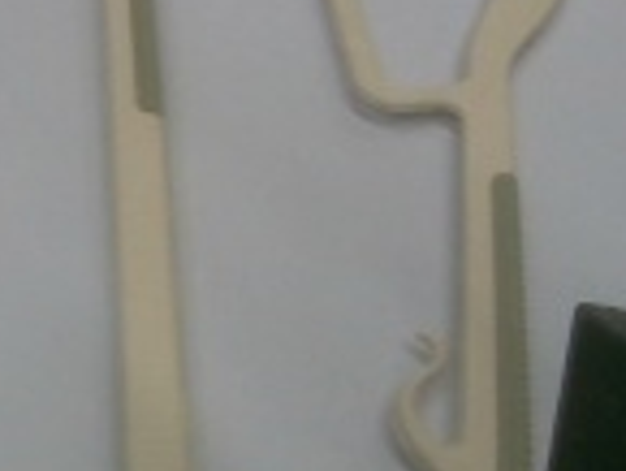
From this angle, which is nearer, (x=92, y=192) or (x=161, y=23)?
(x=92, y=192)

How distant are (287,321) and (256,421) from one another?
0.076ft

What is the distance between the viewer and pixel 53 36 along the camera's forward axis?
239 mm

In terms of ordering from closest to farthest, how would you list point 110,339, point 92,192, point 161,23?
point 110,339 < point 92,192 < point 161,23

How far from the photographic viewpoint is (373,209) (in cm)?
21.3

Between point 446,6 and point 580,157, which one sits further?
point 446,6

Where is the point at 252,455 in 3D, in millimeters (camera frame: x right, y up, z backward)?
(-12, -41, -175)

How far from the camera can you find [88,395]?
0.18 meters

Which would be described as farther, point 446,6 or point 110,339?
point 446,6

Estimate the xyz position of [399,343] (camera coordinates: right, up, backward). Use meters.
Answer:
(0.016, -0.022, -0.194)

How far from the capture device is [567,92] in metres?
0.24

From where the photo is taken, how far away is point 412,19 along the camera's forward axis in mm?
251

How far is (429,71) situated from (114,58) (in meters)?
0.08

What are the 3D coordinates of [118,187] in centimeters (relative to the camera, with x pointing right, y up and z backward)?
(-4.4, 1.1, -20.7)

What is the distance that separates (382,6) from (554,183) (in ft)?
0.22

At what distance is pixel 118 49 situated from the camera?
0.766ft

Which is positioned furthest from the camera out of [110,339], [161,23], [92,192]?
[161,23]

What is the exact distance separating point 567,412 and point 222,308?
0.333 feet

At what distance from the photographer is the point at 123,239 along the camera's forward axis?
19.9 cm

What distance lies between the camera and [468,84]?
0.777 ft

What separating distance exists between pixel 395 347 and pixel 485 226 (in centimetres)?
3.6

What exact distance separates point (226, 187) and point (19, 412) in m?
0.07

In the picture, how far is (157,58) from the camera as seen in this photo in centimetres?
23.3
